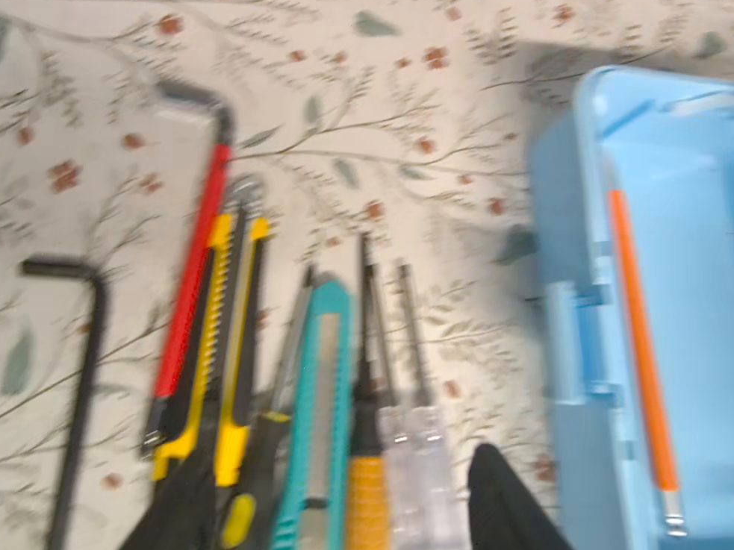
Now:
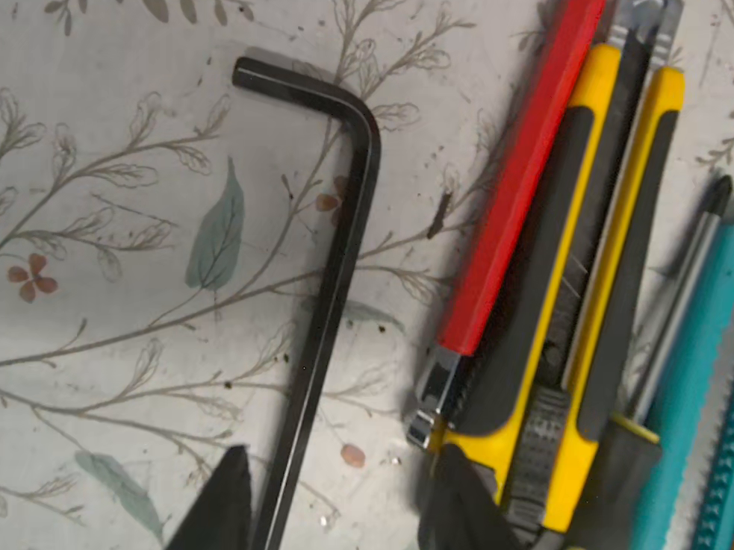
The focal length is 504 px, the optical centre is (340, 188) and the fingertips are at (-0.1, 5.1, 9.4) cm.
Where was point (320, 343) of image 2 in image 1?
[83, 411]
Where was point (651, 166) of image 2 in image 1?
[253, 269]
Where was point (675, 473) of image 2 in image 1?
[306, 439]
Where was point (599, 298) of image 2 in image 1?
[233, 346]
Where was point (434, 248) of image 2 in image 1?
[151, 340]
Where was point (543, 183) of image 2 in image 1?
[199, 290]
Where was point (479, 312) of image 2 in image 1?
[171, 370]
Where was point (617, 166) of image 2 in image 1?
[237, 273]
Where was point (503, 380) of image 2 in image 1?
[184, 404]
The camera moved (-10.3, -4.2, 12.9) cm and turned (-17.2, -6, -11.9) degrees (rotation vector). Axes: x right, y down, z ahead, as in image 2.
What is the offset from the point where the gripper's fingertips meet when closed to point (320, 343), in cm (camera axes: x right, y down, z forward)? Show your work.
In image 1: (83, 411)
Lens distortion: small
Without the rotation = (83, 411) rotated by (17.2, 6, 11.9) degrees = (139, 197)
Disparity in x = 139 - 320 = -181 px
Pixels from centre = 139 - 340 = -201 px
Depth = (focal length * move right - pixels from centre * move ahead) / disparity = (504 * (-10.3) - (-201) * 12.9) / (-181) = (-5191.2 - (-2592.9)) / (-181) = -2598.3 / (-181) = 14.4 cm
Right of the camera ≈ -0.6 cm
Down from the camera ≈ 4.1 cm
From the fingertips = (right, down, depth) - fingertips = (-0.6, 4.1, 14.4) - (-0.1, 5.1, 9.4) = (-0.5, -1.0, 5.0) cm
Would the fingertips close on that exact spot? no
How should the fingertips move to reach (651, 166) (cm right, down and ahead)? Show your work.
In image 1: (253, 269)
Lens distortion: small
Without the rotation = (253, 269) rotated by (17.2, 6, 11.9) degrees = (308, 103)
Disparity in x = 308 - 651 = -343 px
Pixels from centre = 308 - 340 = -32 px
Depth = (focal length * move right - pixels from centre * move ahead) / disparity = (504 * (-10.3) - (-32) * 12.9) / (-343) = (-5191.2 - (-412.8)) / (-343) = -4778.4 / (-343) = 13.9 cm
Right of the camera = (x - centre x) * depth / focal length = (651 - 340) * 13.9 / 504 = 8.6 cm
Down from the camera = (y - centre y) * depth / focal length = (166 - 188) * 13.9 / 504 = -0.6 cm
From the fingertips = (right, down, depth) - fingertips = (8.6, -0.6, 13.9) - (-0.1, 5.1, 9.4) = (8.7, -5.7, 4.5) cm
Would the fingertips close on that exact spot? no
